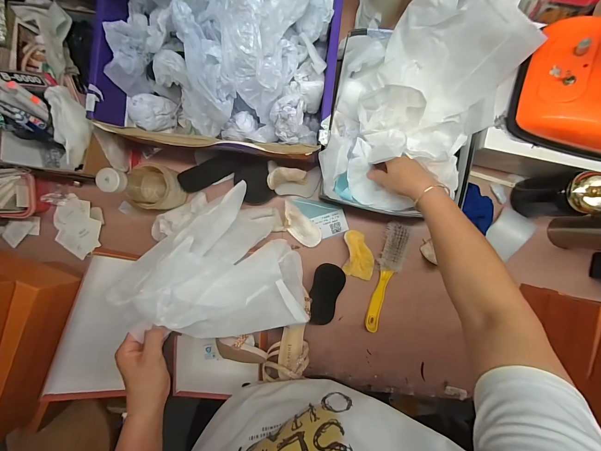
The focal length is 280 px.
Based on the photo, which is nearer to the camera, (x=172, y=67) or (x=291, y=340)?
(x=172, y=67)

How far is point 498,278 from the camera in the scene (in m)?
0.333

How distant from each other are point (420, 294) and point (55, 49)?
2.938ft

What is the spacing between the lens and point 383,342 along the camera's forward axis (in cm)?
60.3

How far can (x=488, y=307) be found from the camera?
32.9 centimetres

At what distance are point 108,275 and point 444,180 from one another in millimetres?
648

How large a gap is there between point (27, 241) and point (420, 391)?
0.941 metres

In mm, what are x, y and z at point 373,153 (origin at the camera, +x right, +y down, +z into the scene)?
(140, -138, 527)

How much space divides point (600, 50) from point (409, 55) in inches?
10.27

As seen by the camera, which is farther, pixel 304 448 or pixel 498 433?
pixel 304 448

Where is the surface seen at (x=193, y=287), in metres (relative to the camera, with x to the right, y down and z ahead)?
(-0.161, 0.093, 0.415)

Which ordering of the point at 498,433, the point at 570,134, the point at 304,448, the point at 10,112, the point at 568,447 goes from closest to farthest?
the point at 568,447, the point at 498,433, the point at 304,448, the point at 570,134, the point at 10,112

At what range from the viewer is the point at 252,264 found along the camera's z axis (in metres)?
0.483

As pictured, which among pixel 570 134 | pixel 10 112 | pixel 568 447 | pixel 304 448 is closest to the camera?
pixel 568 447

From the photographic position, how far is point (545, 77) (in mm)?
423

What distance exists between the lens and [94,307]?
0.535 meters

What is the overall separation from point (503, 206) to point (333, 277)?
0.384 m

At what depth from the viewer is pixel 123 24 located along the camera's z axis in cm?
47.0

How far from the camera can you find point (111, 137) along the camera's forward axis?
542 mm

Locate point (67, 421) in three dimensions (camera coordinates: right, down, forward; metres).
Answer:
(-0.587, 0.494, 0.696)

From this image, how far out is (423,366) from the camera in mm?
593

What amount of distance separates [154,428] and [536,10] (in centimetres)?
89.5
